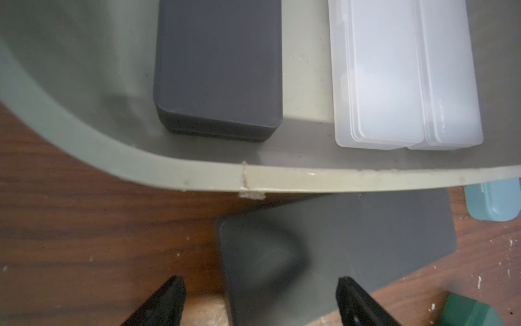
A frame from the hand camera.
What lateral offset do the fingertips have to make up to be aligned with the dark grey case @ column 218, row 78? 0.9 in left.
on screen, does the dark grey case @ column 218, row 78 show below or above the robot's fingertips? Above.
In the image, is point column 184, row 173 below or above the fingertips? Above.
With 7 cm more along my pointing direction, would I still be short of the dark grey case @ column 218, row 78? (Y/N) N.
